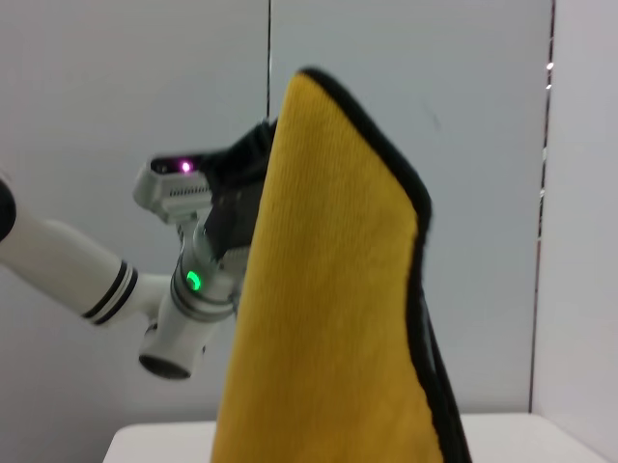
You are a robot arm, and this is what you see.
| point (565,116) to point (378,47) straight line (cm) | 26.4 |
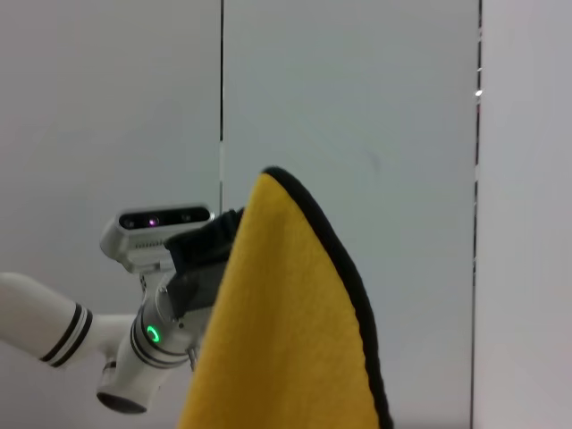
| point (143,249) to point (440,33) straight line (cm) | 60.6 |
